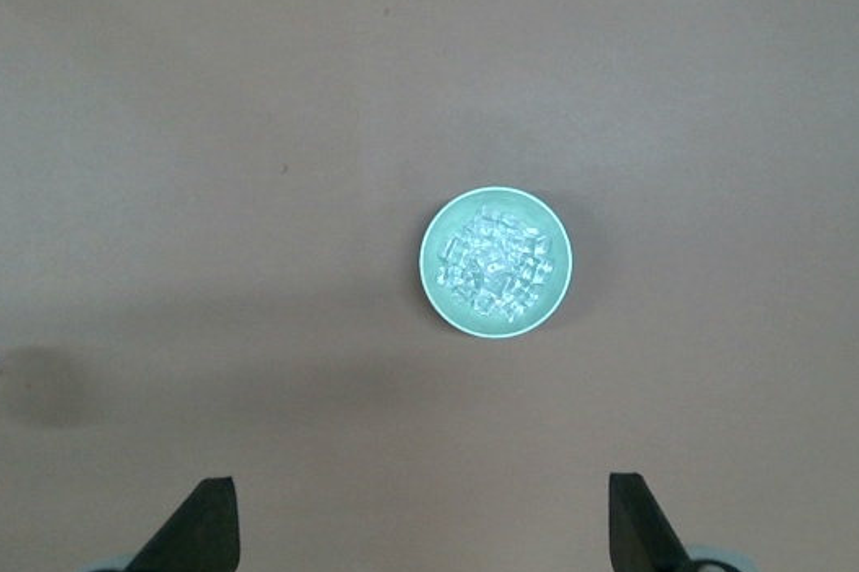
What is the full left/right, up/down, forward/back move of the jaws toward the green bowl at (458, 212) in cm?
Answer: Go 0.9 centimetres to the right, 5.1 centimetres up and 43.1 centimetres forward.
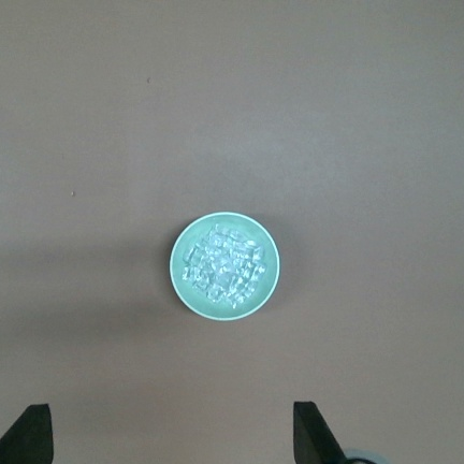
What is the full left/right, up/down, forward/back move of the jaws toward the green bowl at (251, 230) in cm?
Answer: Go 8.1 centimetres to the right, 5.4 centimetres up and 38.0 centimetres forward.
